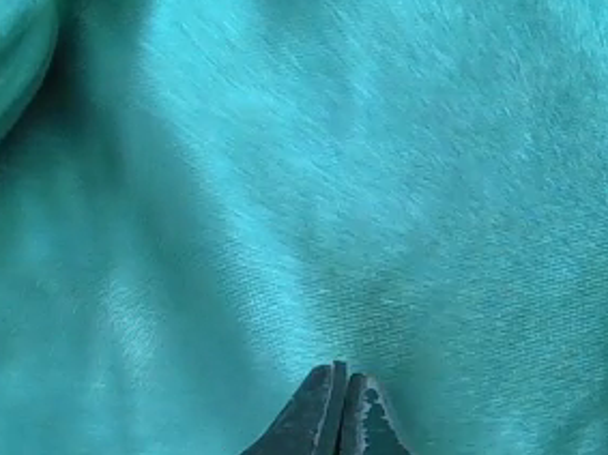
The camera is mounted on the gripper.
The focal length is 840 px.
the point at (179, 421) vs the point at (413, 213) farther = the point at (179, 421)
the point at (164, 241) distance from viewpoint = 18 centimetres
the point at (394, 147) observed depth = 16 centimetres
